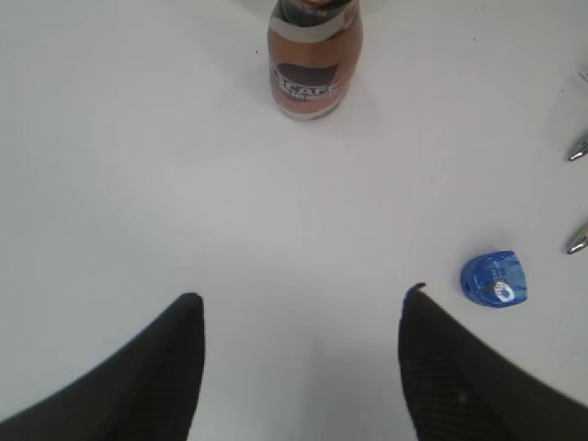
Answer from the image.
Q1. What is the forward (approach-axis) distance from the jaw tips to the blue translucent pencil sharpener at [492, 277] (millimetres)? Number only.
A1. 170

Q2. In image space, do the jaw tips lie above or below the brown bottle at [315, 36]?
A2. below

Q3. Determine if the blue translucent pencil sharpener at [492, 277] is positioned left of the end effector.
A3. no

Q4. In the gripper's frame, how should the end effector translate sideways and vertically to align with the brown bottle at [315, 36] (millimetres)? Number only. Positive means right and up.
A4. 7, 70

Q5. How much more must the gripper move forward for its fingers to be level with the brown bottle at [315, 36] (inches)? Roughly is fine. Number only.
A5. 6

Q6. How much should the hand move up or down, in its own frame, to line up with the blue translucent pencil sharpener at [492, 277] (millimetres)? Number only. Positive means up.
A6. -83

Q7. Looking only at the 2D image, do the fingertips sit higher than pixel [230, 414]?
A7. yes

